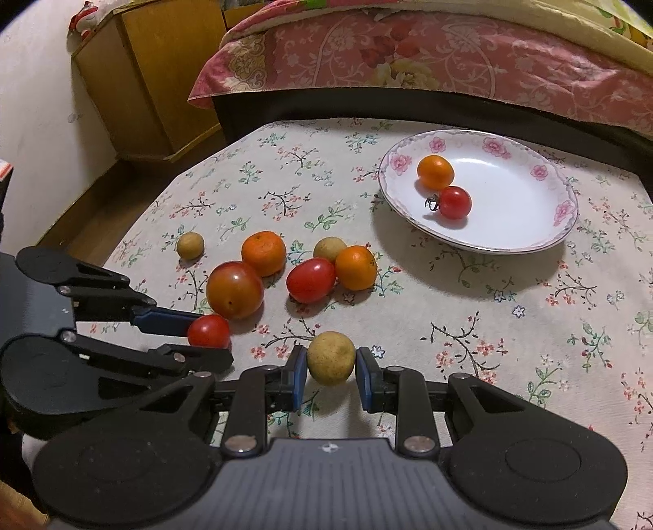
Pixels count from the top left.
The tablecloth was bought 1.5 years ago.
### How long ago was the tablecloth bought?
The tablecloth was bought 1.5 years ago.

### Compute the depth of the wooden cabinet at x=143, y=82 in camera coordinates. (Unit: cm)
Around 57 centimetres.

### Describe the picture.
A black gripper reaches over a floral tablecloth with small tomatoes, orange fruits and round tan fruits scattered on it, near a white plate with a pink floral rim.

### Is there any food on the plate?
Yes, there is.

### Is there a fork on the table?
No, there is no fork on the table.

